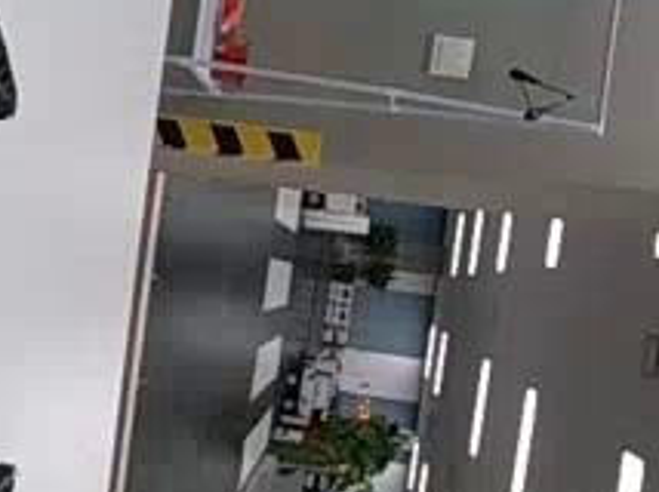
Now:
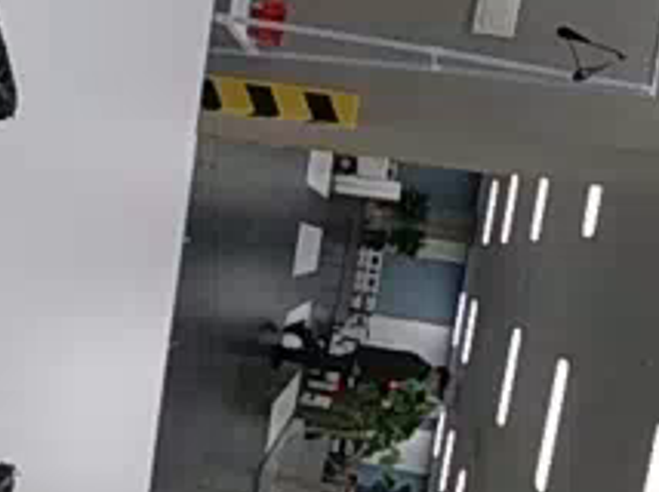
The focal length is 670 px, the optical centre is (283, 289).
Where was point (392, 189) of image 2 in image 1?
[361, 223]
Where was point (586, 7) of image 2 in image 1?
[535, 50]
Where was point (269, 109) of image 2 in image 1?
[233, 147]
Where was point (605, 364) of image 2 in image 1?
[572, 392]
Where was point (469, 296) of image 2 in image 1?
[439, 329]
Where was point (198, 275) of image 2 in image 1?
[167, 311]
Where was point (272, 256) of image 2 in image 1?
[242, 292]
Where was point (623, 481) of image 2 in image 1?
out of view
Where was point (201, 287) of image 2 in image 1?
[170, 324]
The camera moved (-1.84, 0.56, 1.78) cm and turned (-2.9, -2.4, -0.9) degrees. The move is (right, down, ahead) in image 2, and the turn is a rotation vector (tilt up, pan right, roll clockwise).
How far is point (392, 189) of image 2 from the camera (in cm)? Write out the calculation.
In image 1: (361, 223)
Lens distortion: small
Without the rotation = (361, 223) rotated by (2.9, 2.4, 0.9) degrees = (391, 190)
Shift in x = 391 - 392 = -1 px, too small to triangulate
Depth by eye ≈ 899.2 cm
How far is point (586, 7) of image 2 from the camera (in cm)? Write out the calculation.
In image 1: (535, 50)
Lens distortion: small
Without the rotation = (535, 50) rotated by (2.9, 2.4, 0.9) degrees = (577, 11)
Shift in x = 577 - 586 = -9 px, too small to triangulate
Depth by eye ≈ 191.1 cm
